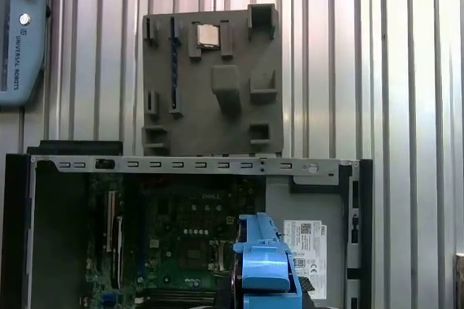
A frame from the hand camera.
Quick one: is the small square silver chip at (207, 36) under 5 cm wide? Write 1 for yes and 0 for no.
1
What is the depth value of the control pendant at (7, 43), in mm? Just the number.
469
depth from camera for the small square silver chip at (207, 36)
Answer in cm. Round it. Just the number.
48
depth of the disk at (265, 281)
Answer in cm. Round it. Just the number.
12
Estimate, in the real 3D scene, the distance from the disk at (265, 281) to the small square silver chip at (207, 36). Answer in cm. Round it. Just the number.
43
